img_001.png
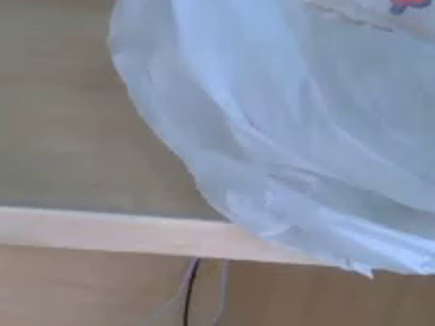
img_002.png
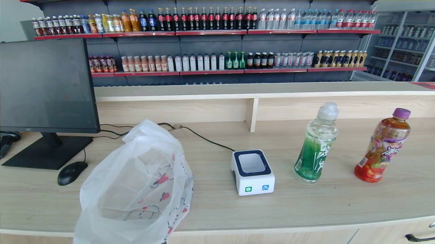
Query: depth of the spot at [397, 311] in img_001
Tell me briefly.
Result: That's 17.0 inches.
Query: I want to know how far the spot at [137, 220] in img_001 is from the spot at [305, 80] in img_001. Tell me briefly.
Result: Around 3.0 inches, point to point.
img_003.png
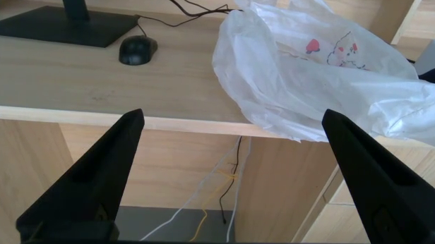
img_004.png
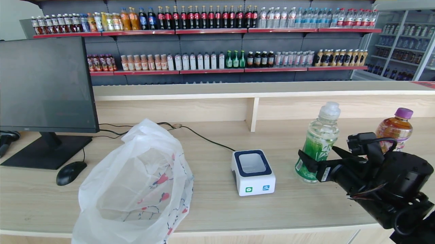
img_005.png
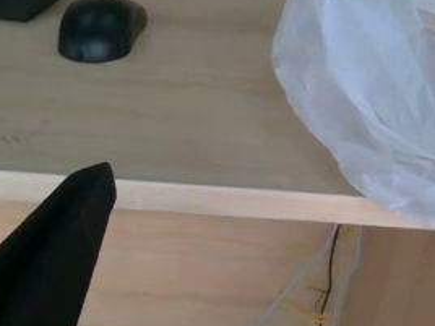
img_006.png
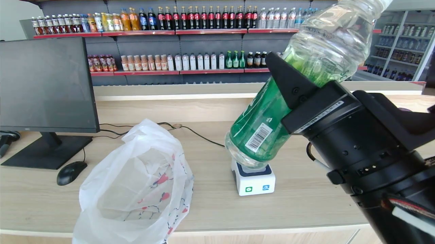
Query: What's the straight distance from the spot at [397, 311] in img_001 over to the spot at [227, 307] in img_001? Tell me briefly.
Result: Roughly 15.7 inches.
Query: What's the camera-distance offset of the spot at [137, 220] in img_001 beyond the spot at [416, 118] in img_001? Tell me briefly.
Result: Close to 1.5 inches.
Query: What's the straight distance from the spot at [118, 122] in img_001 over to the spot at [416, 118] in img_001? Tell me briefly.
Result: approx 5.7 inches
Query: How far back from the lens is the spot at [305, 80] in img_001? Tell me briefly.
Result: The camera is 9.4 inches from the spot at [305, 80] in img_001.
